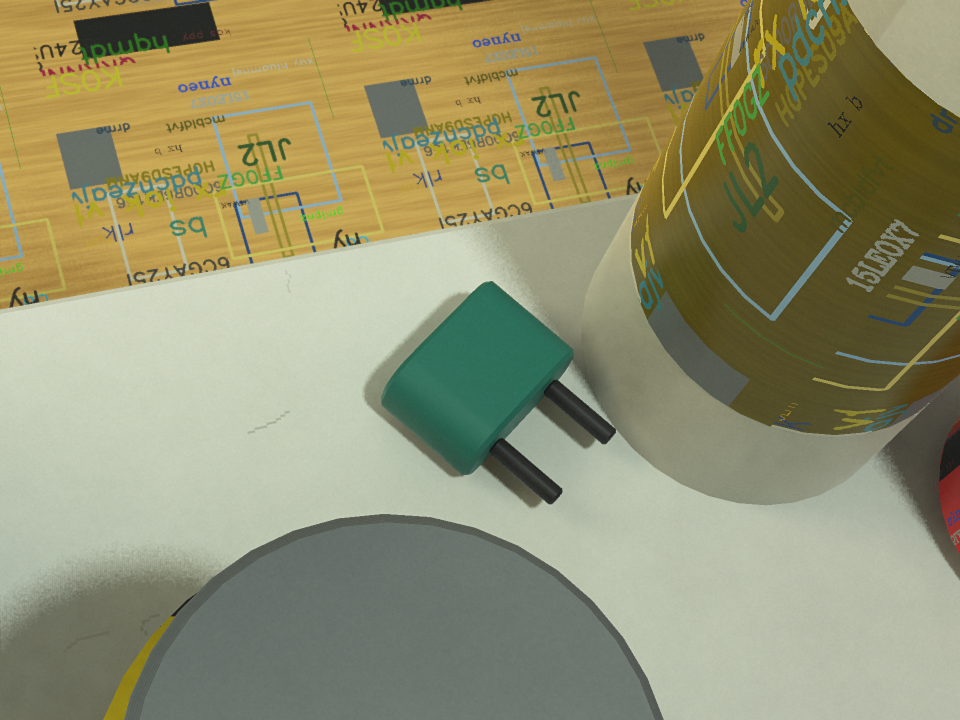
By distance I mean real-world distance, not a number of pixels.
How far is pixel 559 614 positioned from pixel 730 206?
103 millimetres

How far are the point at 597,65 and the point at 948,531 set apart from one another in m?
0.876

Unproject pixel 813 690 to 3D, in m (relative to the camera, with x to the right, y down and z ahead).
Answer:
(0.071, 0.070, 0.407)

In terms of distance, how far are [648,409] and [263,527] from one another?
85mm

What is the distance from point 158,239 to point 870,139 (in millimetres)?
883

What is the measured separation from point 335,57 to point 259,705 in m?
1.002

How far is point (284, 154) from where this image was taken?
3.902ft

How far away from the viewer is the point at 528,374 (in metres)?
0.402

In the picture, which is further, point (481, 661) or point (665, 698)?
point (665, 698)

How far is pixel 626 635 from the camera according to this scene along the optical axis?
403 mm

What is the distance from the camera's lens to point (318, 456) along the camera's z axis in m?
0.406

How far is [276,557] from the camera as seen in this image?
265 mm

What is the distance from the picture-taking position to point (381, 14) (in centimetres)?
124.8

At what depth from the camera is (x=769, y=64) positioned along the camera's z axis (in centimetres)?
32.0

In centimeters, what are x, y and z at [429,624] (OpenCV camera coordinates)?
(-0.7, 3.7, 26.6)

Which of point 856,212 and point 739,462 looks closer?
point 856,212

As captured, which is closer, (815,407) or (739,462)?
(815,407)

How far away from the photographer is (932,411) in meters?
0.441

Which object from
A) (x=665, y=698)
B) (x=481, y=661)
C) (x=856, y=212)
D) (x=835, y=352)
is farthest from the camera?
(x=665, y=698)

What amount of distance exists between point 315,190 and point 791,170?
34.53 inches

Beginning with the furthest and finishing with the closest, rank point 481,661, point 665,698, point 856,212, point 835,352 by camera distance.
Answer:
point 665,698 → point 835,352 → point 856,212 → point 481,661

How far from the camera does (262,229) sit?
1164mm

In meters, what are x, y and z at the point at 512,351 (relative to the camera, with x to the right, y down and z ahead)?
(0.007, -0.002, 0.404)
